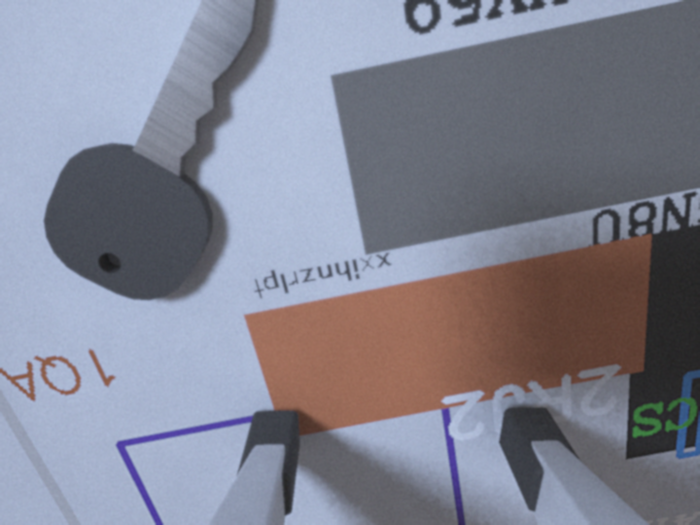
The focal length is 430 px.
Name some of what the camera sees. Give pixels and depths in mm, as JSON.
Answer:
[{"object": "key", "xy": [149, 175], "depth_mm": 72}]

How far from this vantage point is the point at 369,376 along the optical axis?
3.65 inches

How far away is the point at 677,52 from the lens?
0.073 meters

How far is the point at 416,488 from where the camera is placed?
0.105 meters

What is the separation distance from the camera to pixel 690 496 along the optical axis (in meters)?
0.110

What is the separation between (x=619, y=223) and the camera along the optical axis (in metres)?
0.083

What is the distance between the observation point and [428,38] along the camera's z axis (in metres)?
0.070

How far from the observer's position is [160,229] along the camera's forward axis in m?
0.075
